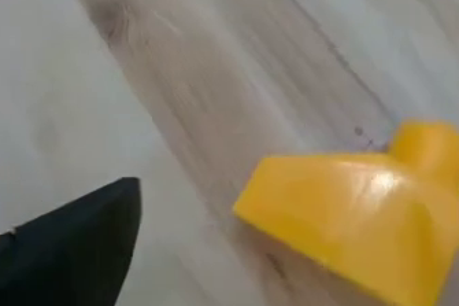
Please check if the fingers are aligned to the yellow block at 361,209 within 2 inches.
yes

